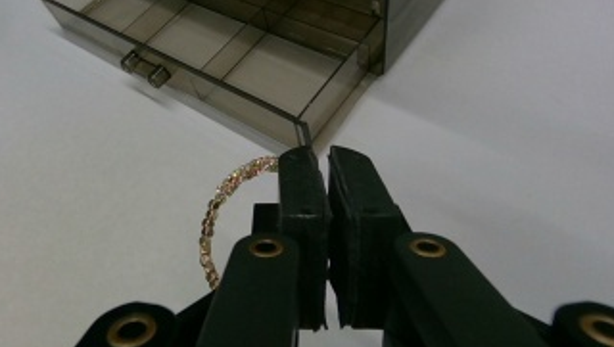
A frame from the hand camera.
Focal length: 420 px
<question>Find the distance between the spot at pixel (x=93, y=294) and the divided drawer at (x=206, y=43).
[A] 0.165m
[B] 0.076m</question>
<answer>A</answer>
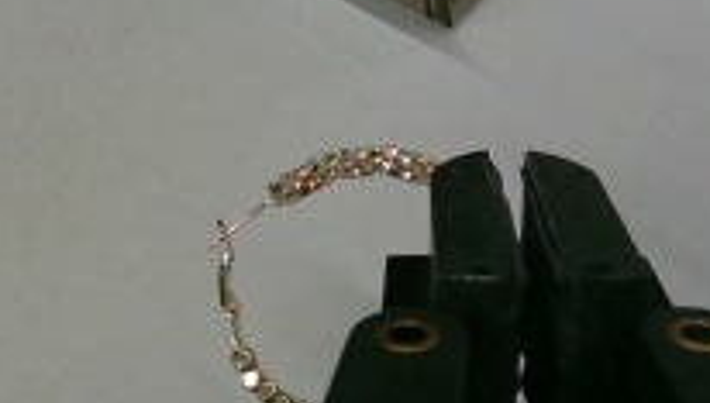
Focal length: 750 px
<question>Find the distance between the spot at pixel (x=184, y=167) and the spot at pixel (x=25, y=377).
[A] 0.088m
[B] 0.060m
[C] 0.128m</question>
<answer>B</answer>
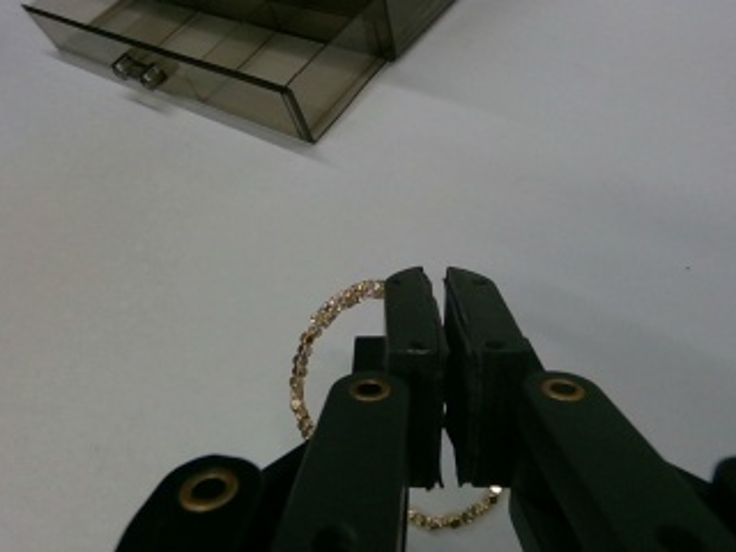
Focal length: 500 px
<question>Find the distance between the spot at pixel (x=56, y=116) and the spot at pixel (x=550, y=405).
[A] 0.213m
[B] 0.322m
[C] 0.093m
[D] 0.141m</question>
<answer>B</answer>
